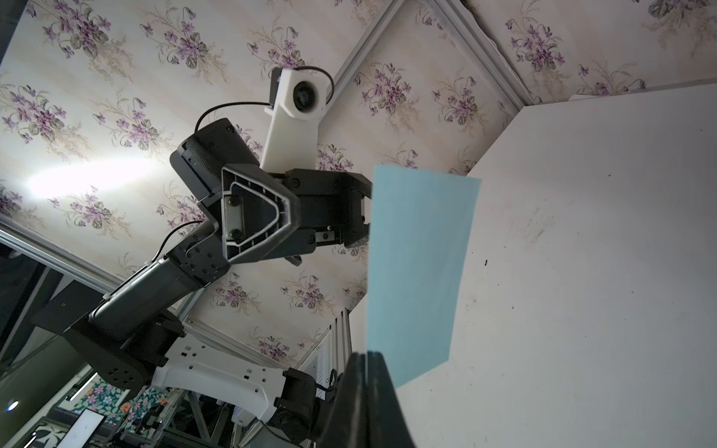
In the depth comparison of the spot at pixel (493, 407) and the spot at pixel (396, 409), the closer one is the spot at pixel (396, 409).
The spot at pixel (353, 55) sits 56.7 cm from the camera.
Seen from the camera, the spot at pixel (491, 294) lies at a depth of 40.0 cm.
